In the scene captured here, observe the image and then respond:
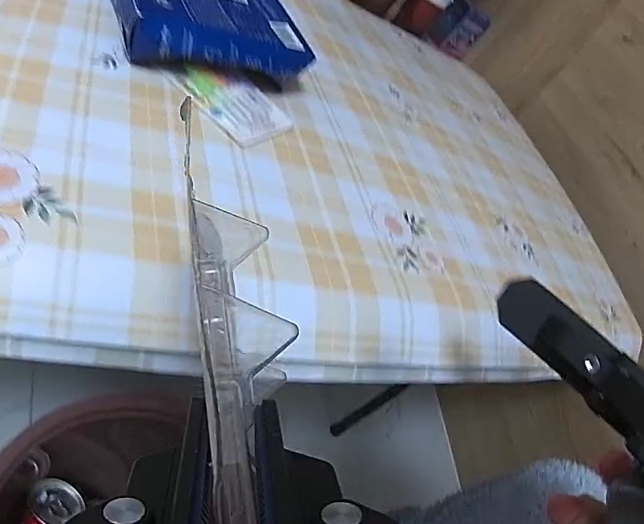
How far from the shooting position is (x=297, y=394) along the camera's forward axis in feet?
2.81

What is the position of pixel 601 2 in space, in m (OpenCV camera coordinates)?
(0.549, -0.481, 0.786)

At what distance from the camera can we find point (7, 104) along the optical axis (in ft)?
0.80

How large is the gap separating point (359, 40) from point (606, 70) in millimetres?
533

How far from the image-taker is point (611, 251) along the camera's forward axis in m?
0.79

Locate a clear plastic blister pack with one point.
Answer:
(224,292)

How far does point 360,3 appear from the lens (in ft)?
2.68

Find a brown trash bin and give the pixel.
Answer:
[82, 435]

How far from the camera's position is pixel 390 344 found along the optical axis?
1.048ft

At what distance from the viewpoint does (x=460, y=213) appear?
46.5 cm

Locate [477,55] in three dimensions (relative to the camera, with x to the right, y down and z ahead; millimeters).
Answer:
(321, -405, 942)

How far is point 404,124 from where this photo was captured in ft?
1.71

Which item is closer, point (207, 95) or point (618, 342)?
point (207, 95)

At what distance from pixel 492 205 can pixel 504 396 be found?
52.8cm

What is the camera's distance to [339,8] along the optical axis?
677 millimetres

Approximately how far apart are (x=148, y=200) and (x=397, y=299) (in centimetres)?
16.7

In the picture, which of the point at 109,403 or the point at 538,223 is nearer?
the point at 109,403

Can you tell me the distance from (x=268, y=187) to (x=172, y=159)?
6.5cm

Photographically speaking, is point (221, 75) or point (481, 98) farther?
point (481, 98)
